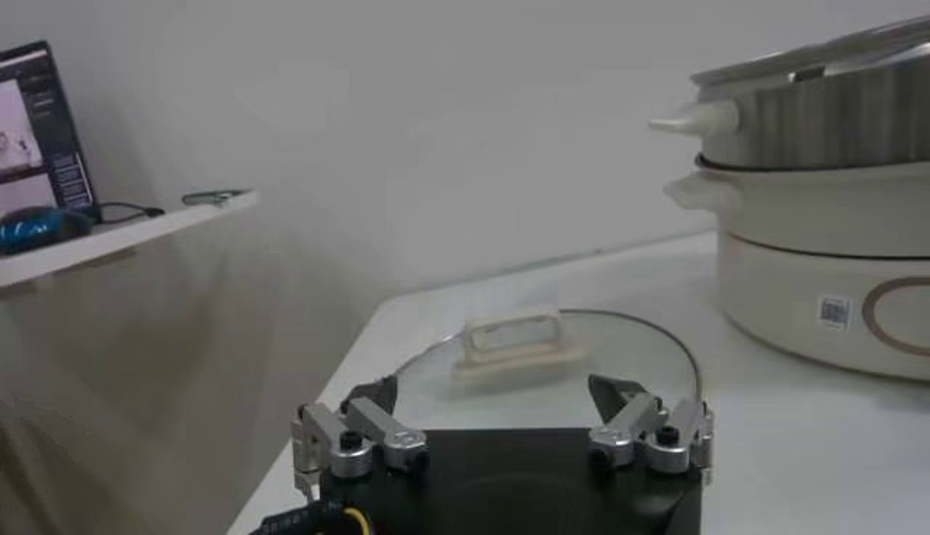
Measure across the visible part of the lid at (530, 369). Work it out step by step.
Physical size ~ 28.6 cm
Endpoints: (398, 372), (694, 367)
Size in the image = sqrt((694 - 398)**2 + (372 - 367)**2) = 296 px
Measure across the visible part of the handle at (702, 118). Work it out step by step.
Physical size ~ 5.5 cm
Endpoints: (663, 118), (738, 118)
Size in the image = 738 - 663 = 75 px
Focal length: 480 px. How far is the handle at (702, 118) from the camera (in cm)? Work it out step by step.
Distance from the camera = focal length * physical size / size in the image = 480 * 5.5 / 75 = 35.2 cm
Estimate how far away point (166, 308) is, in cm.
84.6
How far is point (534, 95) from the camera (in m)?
0.667
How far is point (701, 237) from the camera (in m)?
0.676
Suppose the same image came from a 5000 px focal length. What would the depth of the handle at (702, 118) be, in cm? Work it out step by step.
Distance from the camera = focal length * physical size / size in the image = 5000 * 5.5 / 75 = 366.7 cm
